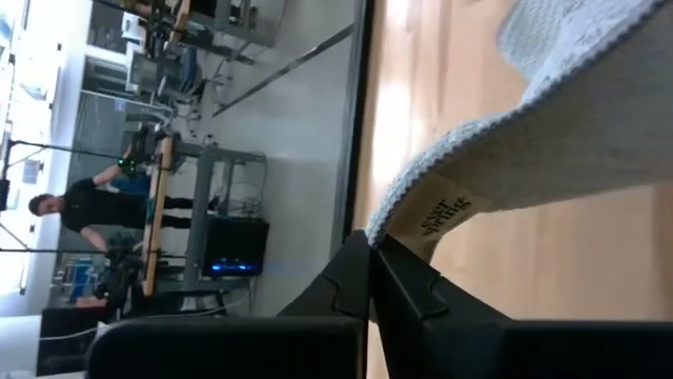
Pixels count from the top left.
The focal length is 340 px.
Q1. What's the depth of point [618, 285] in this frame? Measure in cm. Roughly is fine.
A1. 23 centimeters

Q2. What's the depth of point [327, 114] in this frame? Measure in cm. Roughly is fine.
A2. 262 centimeters

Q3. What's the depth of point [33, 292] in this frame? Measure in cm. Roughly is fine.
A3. 349 centimeters

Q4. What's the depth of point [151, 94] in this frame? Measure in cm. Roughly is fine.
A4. 458 centimeters

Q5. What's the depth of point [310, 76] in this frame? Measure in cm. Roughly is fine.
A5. 293 centimeters

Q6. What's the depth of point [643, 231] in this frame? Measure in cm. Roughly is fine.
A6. 22 centimeters

